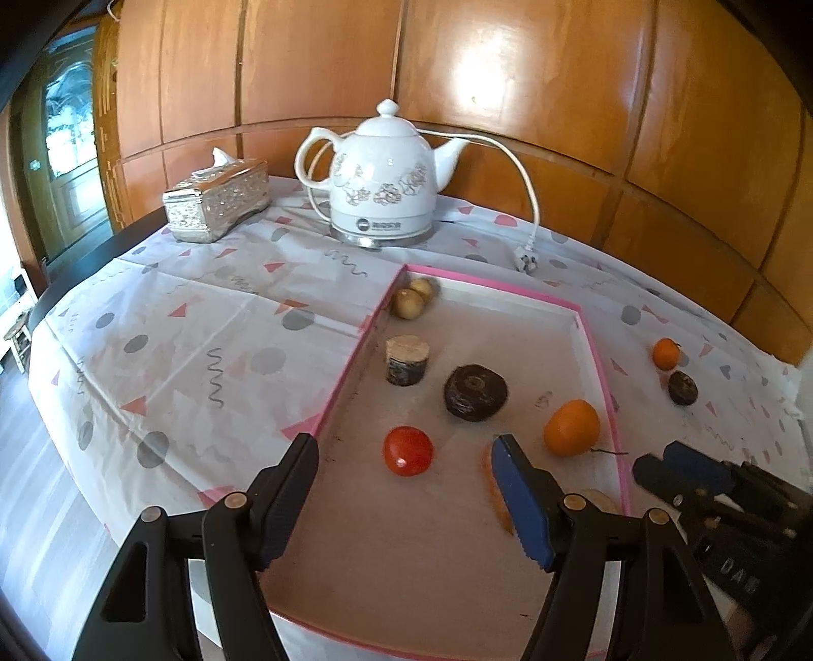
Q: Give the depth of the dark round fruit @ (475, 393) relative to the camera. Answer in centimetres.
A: around 19.5 centimetres
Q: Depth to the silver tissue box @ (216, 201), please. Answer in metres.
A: around 0.371 metres
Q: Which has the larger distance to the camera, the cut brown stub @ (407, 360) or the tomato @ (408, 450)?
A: the cut brown stub
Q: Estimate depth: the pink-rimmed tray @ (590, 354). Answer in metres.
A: around 0.234 metres
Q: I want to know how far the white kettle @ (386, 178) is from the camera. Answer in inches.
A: around 12.9 inches
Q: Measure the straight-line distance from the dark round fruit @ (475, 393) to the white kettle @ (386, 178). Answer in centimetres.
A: around 27.5 centimetres
